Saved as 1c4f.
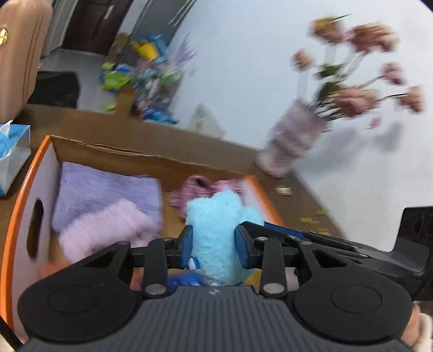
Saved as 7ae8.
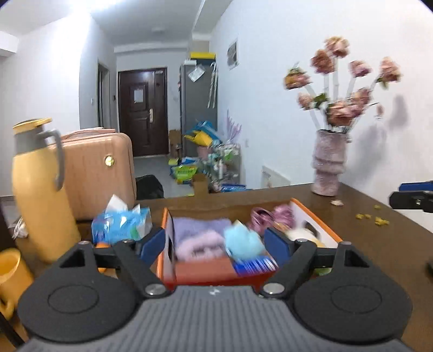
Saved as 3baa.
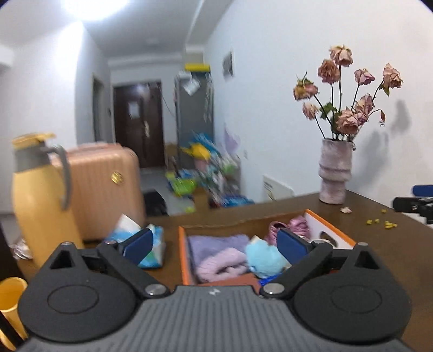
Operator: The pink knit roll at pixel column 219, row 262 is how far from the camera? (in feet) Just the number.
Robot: 1
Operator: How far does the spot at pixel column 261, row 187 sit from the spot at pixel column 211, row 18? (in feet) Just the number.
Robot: 8
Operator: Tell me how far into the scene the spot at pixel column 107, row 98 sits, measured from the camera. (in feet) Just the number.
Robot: 12
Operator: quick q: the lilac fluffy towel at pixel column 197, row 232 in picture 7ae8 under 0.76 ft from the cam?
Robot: no
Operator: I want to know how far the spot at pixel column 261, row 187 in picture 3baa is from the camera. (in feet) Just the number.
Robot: 6
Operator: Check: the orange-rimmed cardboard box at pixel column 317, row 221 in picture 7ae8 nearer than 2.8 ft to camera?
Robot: yes
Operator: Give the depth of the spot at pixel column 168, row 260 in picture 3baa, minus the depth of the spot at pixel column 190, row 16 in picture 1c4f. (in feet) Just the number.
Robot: -5
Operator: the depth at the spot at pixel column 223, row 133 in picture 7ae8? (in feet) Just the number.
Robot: 9
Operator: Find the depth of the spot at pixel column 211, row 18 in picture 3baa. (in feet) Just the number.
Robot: 7
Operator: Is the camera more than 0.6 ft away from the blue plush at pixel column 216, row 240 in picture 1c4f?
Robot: no
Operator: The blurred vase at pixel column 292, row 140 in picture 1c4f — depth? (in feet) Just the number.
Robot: 2
